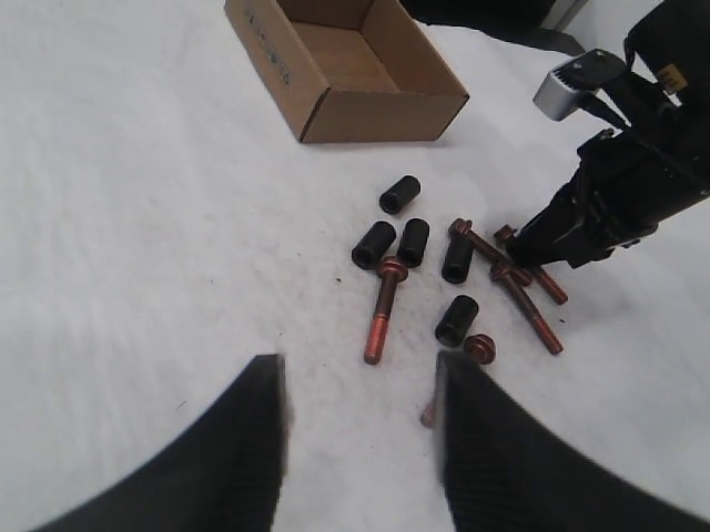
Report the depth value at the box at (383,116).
about 0.410 meters

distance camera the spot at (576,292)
about 0.429 meters

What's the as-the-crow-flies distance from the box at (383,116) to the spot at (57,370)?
about 0.275 meters

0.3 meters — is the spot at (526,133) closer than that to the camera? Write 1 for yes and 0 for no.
0

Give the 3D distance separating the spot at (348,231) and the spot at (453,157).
about 0.154 meters

